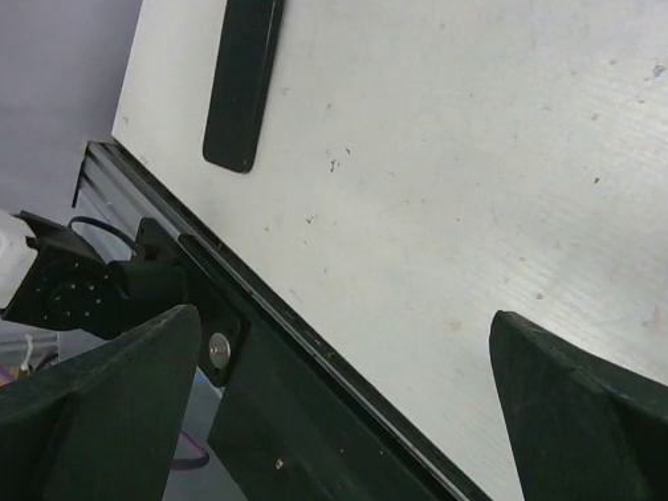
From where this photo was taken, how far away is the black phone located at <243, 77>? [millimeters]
425mm.
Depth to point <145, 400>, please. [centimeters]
11.1cm.
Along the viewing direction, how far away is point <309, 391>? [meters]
0.369m.
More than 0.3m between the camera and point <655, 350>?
No.
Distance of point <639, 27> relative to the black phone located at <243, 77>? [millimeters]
291mm.
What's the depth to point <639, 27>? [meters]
0.225m.
